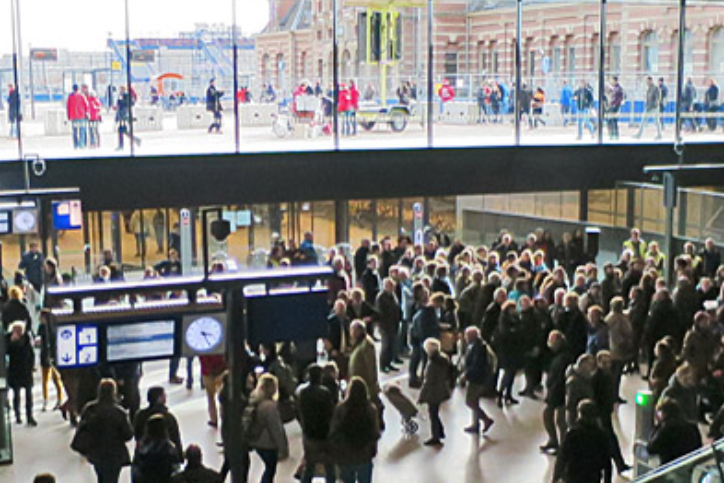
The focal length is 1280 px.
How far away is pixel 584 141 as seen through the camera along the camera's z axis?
92.9ft

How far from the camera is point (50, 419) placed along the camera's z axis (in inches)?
635

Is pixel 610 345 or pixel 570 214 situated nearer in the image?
pixel 610 345

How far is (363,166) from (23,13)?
314 inches

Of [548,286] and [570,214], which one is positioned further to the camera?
[570,214]

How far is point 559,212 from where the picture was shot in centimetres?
3039

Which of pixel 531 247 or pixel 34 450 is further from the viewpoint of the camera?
pixel 531 247

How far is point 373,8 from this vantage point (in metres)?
30.1

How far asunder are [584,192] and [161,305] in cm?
1925

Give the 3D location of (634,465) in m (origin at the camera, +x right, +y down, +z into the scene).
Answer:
(2.65, 2.18, 12.41)

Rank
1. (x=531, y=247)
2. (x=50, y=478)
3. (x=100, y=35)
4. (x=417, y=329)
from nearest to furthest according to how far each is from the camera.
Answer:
(x=50, y=478)
(x=417, y=329)
(x=531, y=247)
(x=100, y=35)

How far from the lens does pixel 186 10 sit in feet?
93.0

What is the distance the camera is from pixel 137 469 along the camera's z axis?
1080 centimetres

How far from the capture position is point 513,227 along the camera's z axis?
29143 mm

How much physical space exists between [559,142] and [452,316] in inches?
438

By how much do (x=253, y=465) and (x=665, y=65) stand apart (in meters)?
20.7

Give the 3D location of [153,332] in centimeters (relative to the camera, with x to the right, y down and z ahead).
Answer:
(-182, 80, 1114)

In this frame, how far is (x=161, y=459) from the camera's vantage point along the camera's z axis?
410 inches

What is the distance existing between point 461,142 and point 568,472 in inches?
671

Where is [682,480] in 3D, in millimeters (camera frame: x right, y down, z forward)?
(1843, 1373, 7330)

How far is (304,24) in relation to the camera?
1220 inches

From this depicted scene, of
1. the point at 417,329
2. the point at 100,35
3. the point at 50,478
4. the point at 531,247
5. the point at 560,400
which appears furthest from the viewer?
the point at 100,35

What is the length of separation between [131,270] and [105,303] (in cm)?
1755
